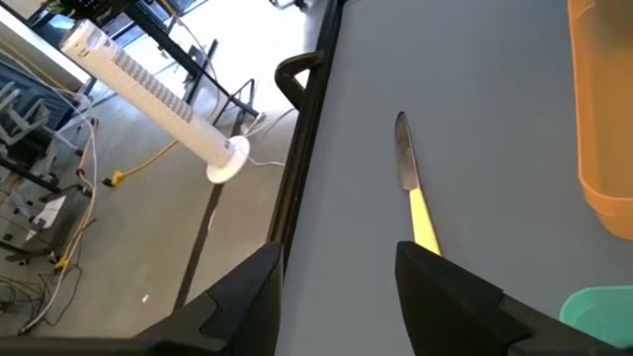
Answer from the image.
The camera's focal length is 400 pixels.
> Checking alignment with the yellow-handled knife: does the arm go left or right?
right
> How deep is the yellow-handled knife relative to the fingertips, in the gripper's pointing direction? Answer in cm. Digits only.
30.5
